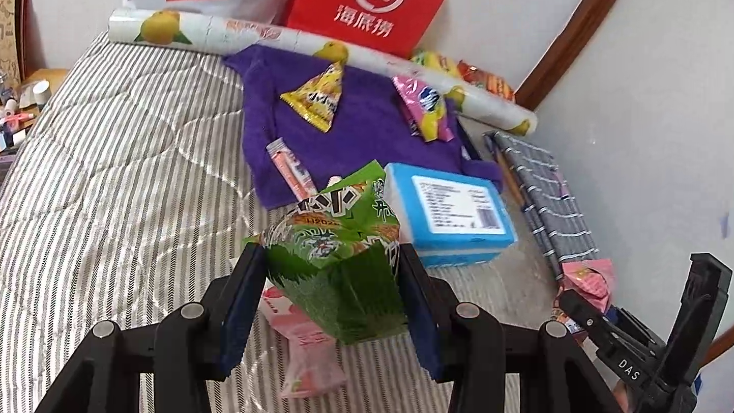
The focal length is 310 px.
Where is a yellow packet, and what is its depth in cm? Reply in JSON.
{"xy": [315, 101], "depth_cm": 37.0}
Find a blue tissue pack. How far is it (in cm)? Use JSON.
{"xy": [454, 218], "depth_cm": 28.1}
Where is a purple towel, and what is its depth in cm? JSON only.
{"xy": [369, 128], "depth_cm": 42.1}
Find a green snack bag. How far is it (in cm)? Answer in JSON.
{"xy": [332, 252], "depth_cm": 9.3}
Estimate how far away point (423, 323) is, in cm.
7.5
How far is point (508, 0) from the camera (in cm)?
55.3
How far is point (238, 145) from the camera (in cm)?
32.0
